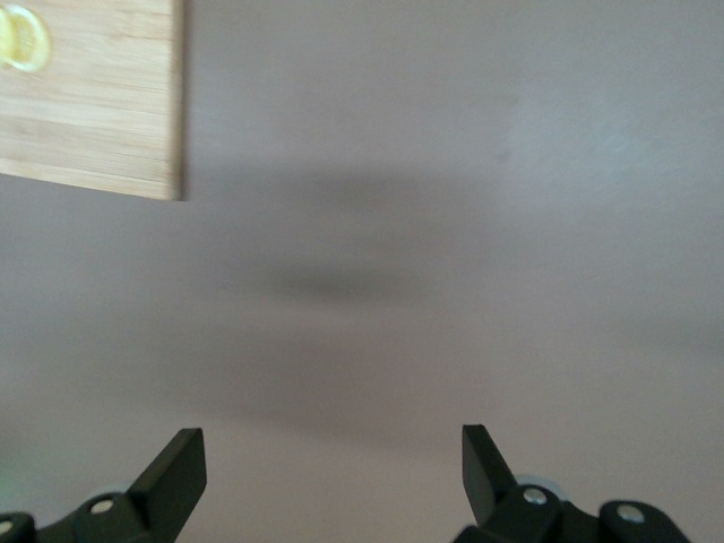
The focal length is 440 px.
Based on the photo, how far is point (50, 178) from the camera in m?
0.472

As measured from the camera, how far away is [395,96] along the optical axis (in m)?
0.392

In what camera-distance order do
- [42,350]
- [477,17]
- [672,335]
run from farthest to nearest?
[42,350], [672,335], [477,17]

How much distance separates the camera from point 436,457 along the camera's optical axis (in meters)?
0.466

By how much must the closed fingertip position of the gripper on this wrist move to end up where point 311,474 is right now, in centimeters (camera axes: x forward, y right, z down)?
(34.3, -5.1, 17.4)

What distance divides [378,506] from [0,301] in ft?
1.741

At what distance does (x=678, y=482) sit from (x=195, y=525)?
0.556 metres

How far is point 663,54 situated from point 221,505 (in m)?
0.656

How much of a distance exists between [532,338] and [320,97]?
302mm

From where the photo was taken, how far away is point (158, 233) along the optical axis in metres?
0.476

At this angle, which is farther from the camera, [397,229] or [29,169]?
[29,169]

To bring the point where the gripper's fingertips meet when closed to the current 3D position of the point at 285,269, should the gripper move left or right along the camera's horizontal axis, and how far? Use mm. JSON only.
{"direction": "left", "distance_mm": 71}

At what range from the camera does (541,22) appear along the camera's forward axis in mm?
353

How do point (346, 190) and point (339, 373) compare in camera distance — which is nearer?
point (346, 190)

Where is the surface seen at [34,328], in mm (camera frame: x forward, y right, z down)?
(546, -416, 70)

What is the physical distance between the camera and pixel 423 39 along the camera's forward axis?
1.232ft

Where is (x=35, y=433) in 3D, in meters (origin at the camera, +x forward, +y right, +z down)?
(0.588, -0.446, 0.218)

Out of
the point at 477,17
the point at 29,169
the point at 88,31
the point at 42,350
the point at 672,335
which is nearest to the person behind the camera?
the point at 477,17

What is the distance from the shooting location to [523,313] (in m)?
0.411

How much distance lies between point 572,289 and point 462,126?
0.178 meters

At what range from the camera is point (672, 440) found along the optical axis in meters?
0.408

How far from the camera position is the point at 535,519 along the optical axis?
0.314ft

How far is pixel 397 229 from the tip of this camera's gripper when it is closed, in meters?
0.278

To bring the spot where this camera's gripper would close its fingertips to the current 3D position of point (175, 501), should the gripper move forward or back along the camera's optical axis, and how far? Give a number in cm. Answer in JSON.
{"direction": "back", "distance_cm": 3.9}

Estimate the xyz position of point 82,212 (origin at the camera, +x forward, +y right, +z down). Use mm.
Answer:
(491, -320, -69)

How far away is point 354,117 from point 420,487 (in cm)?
39.3

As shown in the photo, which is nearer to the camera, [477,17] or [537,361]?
[477,17]
